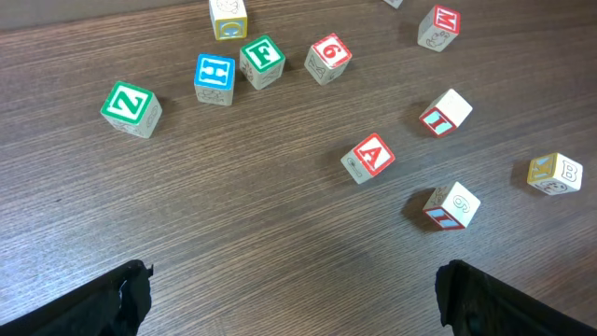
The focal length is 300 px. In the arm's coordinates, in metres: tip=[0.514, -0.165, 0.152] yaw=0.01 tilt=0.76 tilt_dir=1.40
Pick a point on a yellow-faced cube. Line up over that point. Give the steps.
Yellow-faced cube: at (554, 175)
Spot straight below the gripper: (263, 265)
Offset right in the picture ≈ 0.273 m
Offset up in the picture ≈ 0.085 m
Picture right, in the arm's axes = (cos(yaw), sin(yaw)) = (cos(0.01), sin(0.01)) = (1.000, 0.010)
Picture up, in the arm's axes = (-sin(yaw), cos(yaw)) = (-0.010, 1.000)
Move = offset right × picture right + offset up × picture up = 0.273 × (1.000, 0.010) + 0.085 × (-0.010, 1.000) = (0.272, 0.088) m
New position = tip + move = (0.514, -0.165) + (0.272, 0.088) = (0.786, -0.077) m
Distance to move = √(0.272² + 0.088²) = 0.286 m
Lined up to begin with (within 0.02 m)? 0.286 ≥ 0.02, so no
